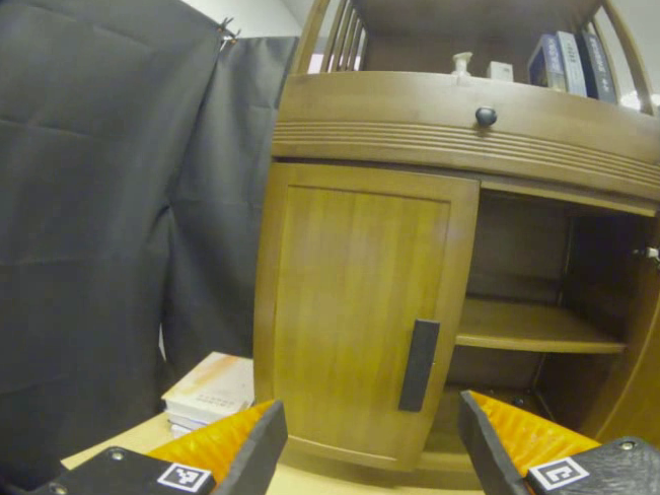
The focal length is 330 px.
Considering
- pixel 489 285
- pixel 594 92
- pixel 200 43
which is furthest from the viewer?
pixel 200 43

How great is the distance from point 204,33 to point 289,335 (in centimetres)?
113.4

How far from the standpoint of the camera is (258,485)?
8.9 cm

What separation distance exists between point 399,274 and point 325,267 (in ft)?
0.263

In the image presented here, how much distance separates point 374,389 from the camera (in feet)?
1.143

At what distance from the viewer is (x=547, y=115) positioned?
0.260m

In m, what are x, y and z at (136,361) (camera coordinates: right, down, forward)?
(-0.586, 0.376, 0.785)

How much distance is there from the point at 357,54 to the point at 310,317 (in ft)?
1.960

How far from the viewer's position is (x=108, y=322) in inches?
27.91

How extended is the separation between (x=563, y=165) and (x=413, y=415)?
365mm

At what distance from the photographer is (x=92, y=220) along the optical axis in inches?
25.80

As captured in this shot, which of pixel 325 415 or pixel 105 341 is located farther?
pixel 105 341

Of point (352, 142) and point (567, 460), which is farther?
point (352, 142)

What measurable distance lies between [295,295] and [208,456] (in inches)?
10.82

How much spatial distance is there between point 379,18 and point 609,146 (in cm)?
56.9

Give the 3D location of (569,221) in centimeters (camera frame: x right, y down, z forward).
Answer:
(47.9, -6.1, 52.2)

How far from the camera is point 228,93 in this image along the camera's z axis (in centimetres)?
90.0

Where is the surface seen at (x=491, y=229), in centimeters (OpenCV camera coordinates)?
(31.2, -4.0, 57.4)

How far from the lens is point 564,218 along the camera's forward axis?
1.726 feet

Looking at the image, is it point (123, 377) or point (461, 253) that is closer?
point (461, 253)

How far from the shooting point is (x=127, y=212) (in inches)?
29.74

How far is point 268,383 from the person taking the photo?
15.32 inches

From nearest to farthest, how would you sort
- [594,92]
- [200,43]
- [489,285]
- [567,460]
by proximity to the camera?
[567,460], [594,92], [489,285], [200,43]
